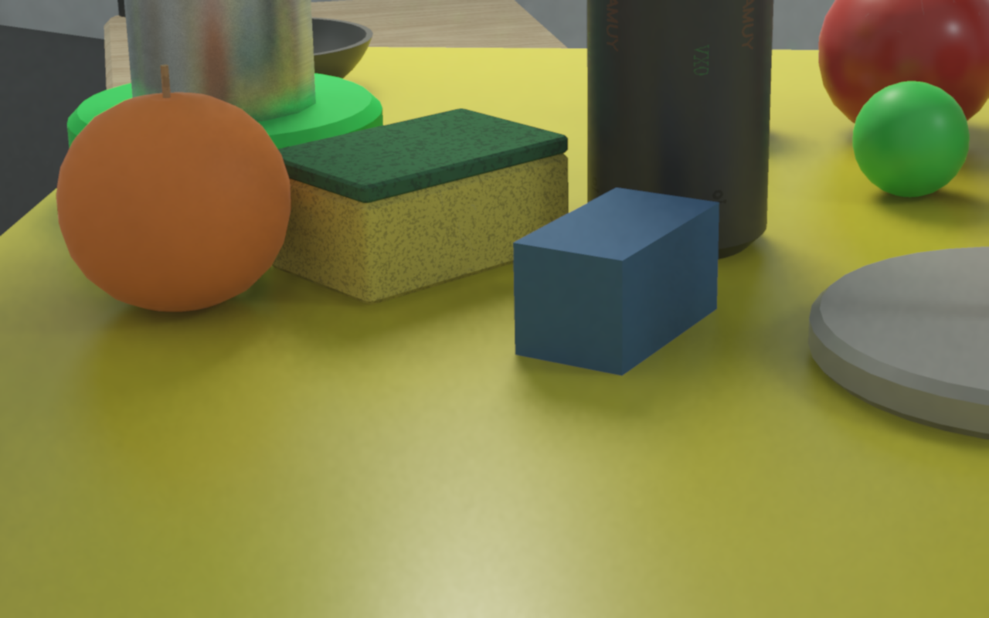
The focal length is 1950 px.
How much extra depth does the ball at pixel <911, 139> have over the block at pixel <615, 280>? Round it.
15 cm

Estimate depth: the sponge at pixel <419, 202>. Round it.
63 cm

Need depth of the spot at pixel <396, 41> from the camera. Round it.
191 cm

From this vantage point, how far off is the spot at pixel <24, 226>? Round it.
72 cm

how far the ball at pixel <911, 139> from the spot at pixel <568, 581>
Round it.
32 cm

